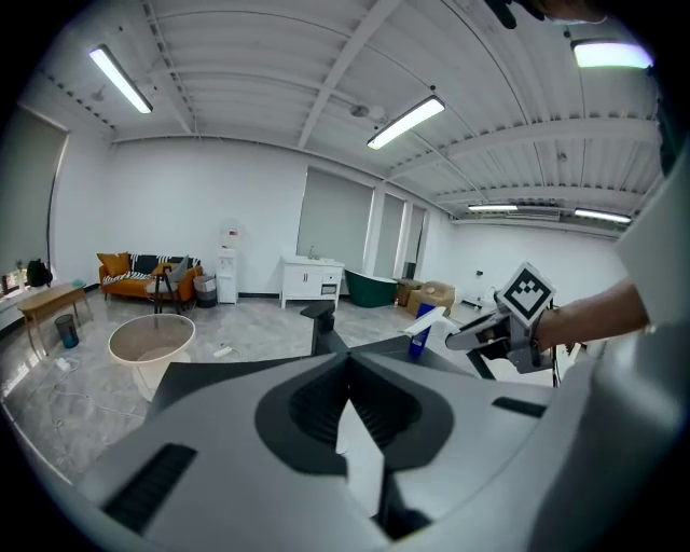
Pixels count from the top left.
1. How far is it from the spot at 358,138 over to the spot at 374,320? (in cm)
approx 294.6 centimetres
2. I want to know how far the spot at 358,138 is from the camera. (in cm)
Roughly 211.7 centimetres from the viewpoint.
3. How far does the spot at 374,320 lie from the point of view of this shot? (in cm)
254.7 centimetres or so.
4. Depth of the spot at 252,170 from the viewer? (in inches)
It's roughly 85.9 inches from the lens.
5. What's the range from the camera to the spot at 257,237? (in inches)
The camera is 96.9 inches from the spot at 257,237.
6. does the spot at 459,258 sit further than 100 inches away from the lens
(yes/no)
yes
